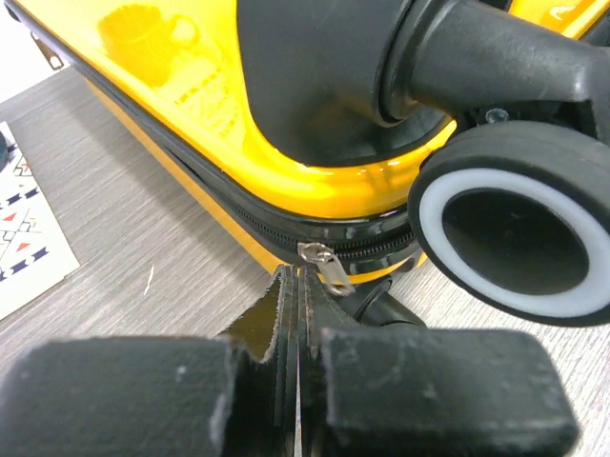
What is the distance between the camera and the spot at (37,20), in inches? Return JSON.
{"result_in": 9.3}
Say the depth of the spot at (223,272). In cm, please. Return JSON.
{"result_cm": 29.2}
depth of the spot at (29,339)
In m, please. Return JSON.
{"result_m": 0.275}
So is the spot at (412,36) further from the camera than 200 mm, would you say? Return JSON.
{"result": false}
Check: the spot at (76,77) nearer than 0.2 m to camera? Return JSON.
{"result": false}
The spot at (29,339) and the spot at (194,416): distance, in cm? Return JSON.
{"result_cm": 32.1}
